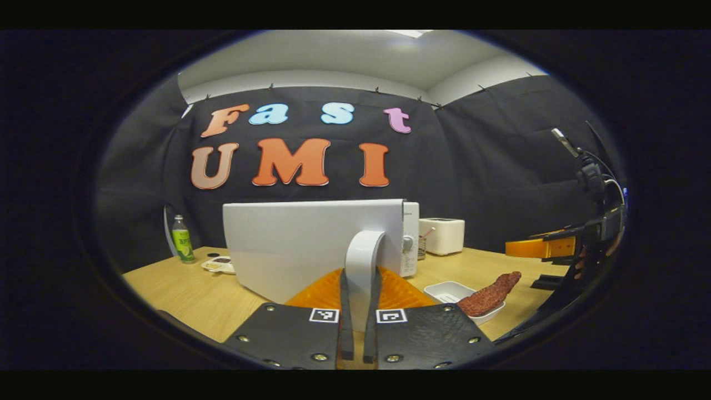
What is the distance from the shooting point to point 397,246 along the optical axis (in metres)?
0.140

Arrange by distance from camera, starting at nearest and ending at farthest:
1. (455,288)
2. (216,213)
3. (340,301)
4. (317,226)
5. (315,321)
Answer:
(315,321) < (340,301) < (317,226) < (455,288) < (216,213)

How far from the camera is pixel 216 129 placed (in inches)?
28.47

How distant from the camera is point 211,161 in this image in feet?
2.307

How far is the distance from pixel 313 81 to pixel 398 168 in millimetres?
1088

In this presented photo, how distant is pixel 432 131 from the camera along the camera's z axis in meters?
0.913

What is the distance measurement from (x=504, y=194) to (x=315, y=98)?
129.2 centimetres

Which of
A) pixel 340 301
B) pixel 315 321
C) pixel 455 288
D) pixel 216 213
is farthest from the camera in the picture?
pixel 216 213

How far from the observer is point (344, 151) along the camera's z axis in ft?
2.646

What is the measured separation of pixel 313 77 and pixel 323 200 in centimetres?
121.0

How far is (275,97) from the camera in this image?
0.812 metres

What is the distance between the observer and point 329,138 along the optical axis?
81.0cm

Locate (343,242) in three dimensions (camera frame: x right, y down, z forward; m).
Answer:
(-0.011, 0.039, 0.152)

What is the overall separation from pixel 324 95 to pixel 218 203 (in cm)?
89.8

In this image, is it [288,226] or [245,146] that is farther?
[245,146]

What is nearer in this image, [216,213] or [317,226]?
[317,226]

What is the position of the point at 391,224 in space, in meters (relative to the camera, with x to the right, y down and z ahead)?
(0.029, 0.019, 0.140)

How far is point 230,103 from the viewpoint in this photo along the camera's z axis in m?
0.748

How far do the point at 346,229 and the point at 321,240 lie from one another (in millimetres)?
30

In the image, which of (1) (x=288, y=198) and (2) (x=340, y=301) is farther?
(1) (x=288, y=198)

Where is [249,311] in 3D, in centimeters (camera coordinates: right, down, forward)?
(-19.5, 22.6, 22.4)

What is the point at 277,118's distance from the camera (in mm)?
792

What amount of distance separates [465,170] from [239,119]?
4.496ft
